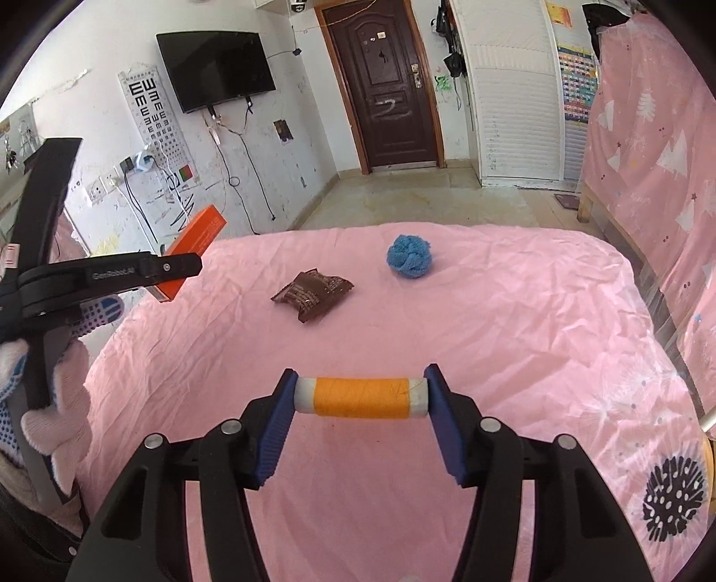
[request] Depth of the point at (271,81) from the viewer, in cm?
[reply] 143.2
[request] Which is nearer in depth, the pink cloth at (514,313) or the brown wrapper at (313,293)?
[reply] pink cloth
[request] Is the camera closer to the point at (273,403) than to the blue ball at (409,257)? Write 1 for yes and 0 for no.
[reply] 1
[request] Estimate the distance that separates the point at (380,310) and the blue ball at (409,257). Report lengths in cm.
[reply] 4.5
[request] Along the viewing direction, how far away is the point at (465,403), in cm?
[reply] 8.6
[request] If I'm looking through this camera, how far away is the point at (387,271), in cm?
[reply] 22.4
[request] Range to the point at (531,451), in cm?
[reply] 6.2
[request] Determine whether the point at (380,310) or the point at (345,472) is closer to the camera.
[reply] point at (345,472)
